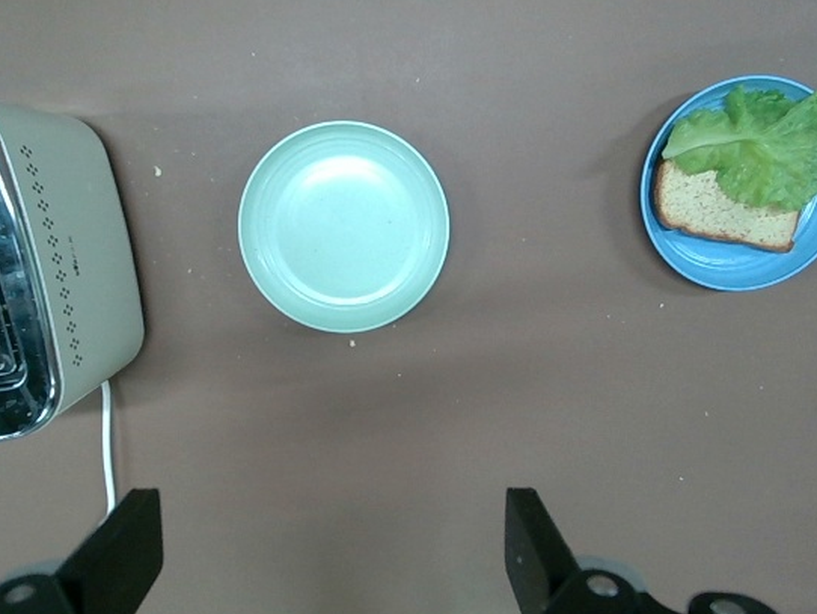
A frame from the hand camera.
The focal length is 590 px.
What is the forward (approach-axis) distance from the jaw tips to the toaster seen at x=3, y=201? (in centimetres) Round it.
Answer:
Along the gripper's pointing direction, the toaster seen at x=3, y=201 lies ahead of the fingertips by 23cm.
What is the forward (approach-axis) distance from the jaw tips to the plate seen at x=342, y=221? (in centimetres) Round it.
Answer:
Along the gripper's pointing direction, the plate seen at x=342, y=221 lies ahead of the fingertips by 41cm.
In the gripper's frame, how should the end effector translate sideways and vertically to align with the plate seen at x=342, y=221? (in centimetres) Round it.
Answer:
To line the gripper up with the plate seen at x=342, y=221 in its own frame, it should move 2cm to the left and 8cm up.
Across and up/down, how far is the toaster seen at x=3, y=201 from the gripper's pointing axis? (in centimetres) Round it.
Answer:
Aligning the claw with the toaster seen at x=3, y=201 in gripper coordinates takes 24cm to the left and 9cm up.
